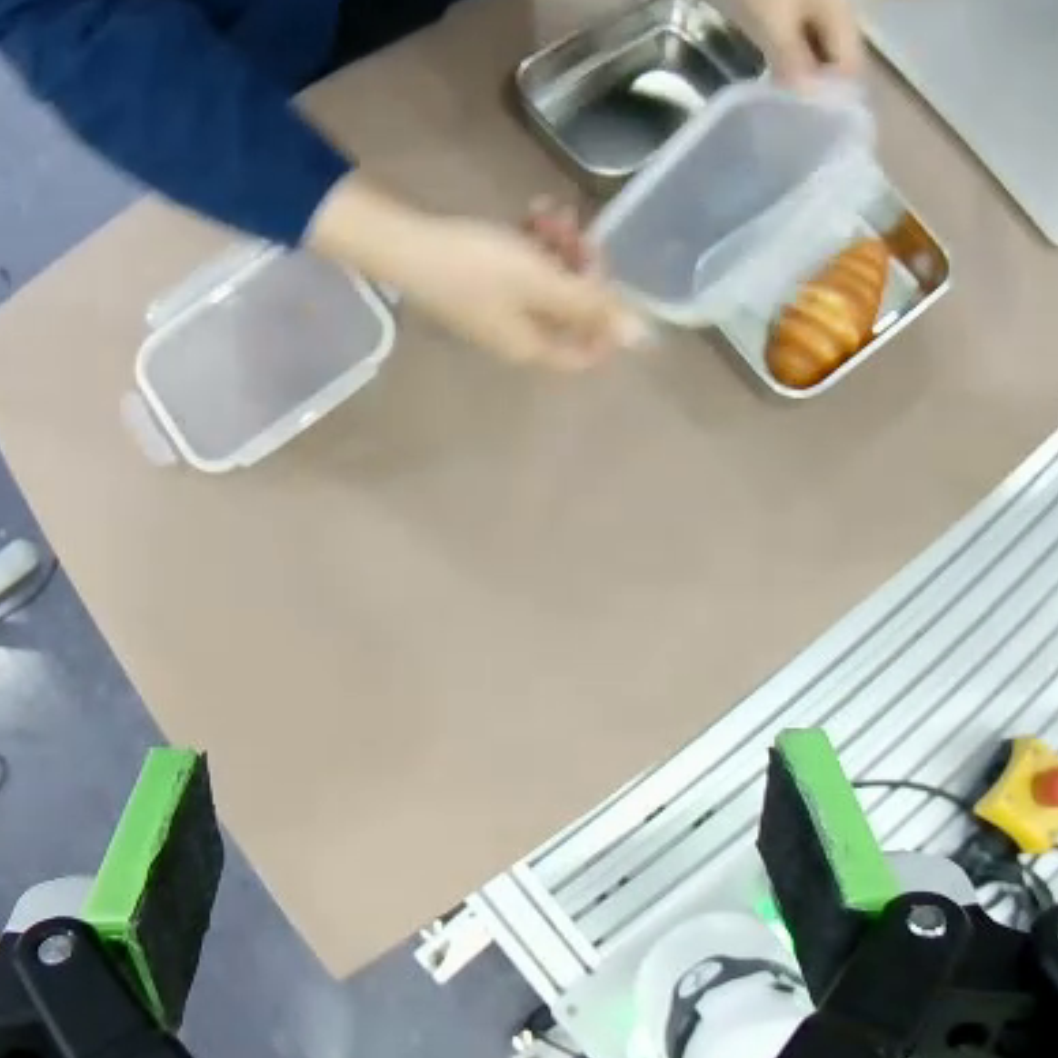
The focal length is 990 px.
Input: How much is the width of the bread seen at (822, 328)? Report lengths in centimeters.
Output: About 6.2 centimeters, judging by the image.
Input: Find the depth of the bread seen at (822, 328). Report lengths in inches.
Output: Looks like 26.5 inches.
